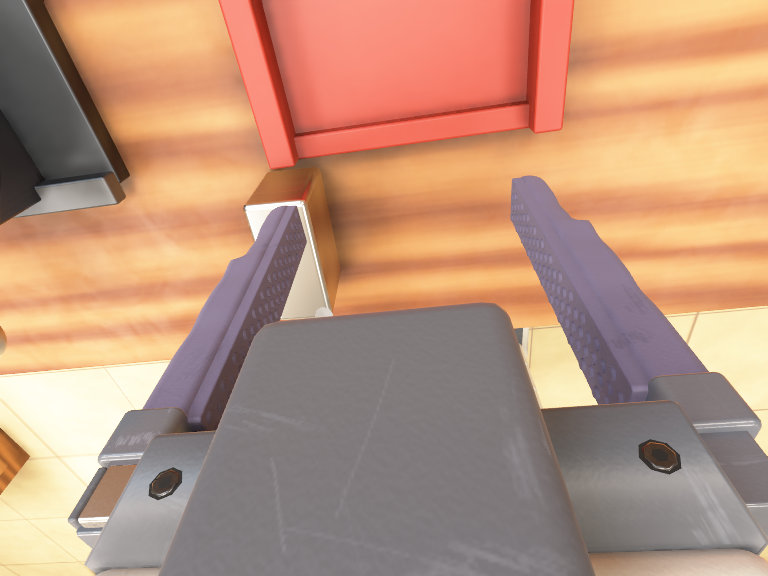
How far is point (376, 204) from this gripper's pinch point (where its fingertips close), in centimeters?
15.2

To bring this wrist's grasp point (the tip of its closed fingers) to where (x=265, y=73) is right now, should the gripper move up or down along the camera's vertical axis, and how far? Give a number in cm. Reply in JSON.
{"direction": "up", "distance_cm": 9.0}

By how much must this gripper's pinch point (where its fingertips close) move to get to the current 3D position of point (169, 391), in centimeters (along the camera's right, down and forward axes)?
(-5.3, 5.2, -7.5)

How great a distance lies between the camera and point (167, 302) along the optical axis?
373 mm

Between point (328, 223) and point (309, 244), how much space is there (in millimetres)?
48

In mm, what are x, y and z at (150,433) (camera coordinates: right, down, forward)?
(-43, 27, 79)

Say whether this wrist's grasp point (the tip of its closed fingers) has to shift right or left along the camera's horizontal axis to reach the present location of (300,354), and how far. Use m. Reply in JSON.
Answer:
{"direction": "left", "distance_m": 0.017}

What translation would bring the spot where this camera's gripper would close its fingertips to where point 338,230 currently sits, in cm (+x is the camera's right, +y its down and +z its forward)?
(-4.3, -1.4, 16.1)

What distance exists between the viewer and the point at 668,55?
0.833 feet

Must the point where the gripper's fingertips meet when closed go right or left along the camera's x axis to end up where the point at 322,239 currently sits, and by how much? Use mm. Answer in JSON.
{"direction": "left", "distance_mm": 49}

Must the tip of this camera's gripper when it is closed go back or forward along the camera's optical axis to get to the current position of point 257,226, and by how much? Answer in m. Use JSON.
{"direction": "forward", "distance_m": 0.094}

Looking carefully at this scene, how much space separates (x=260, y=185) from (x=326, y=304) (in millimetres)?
89

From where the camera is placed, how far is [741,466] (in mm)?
62

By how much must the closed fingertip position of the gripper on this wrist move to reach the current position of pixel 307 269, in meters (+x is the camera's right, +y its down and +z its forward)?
(-0.057, 0.018, 0.111)

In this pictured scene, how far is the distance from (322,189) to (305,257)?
5.6 cm

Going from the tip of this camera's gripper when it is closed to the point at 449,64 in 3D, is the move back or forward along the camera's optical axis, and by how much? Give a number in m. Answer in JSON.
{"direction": "forward", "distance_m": 0.086}

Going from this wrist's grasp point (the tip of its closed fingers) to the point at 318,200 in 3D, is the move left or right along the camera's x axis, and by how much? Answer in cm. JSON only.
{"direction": "left", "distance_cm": 5.1}

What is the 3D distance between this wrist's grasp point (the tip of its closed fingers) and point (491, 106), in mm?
139

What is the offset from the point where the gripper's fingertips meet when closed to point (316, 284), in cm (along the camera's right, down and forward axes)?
(-5.3, 2.7, 11.8)

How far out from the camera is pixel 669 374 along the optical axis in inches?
2.99
